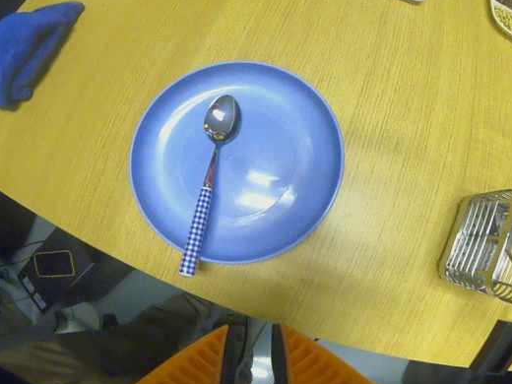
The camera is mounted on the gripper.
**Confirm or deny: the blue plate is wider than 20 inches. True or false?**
False

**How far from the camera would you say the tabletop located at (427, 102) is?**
11.6 inches

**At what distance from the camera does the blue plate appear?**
11.8 inches

